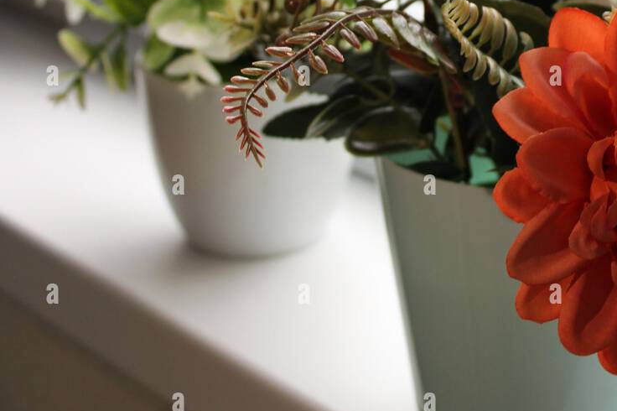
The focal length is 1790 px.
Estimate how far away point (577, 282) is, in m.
0.59
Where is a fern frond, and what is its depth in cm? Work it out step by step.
Location: (317, 58)
Edges: (224, 105), (412, 18)
Span in pixels = sqrt((412 - 224)^2 + (105 - 18)^2) = 207 px
Physical span: about 7.2 cm
Depth = focal length * physical span / span in pixels = 1790 * 7.2 / 207 = 62.3 cm
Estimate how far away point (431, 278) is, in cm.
75.4
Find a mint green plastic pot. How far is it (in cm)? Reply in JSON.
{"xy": [513, 358], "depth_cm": 73.4}
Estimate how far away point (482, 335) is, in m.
0.74
